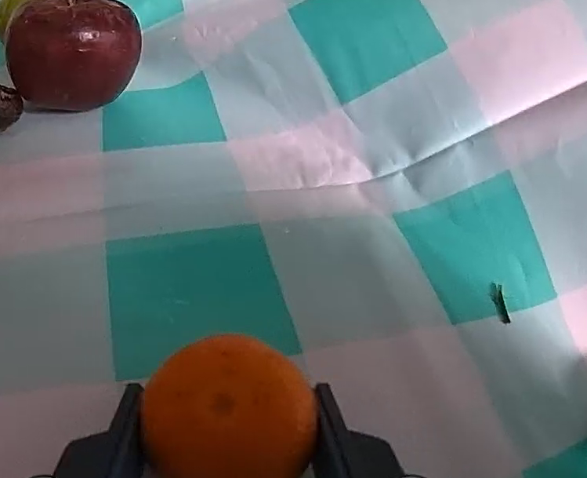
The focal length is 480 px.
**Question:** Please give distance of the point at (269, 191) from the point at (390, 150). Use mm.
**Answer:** My estimate is 57 mm.

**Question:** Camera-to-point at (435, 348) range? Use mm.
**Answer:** 155 mm, roughly.

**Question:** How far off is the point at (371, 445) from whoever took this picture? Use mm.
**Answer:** 91 mm.

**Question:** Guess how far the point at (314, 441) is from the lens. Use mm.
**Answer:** Close to 100 mm.

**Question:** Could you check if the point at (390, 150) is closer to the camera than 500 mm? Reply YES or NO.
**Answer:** YES

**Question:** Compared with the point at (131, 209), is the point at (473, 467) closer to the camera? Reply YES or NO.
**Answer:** YES

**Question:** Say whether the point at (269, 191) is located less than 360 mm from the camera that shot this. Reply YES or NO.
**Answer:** YES

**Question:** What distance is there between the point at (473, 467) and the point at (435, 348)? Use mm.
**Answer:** Just about 43 mm.

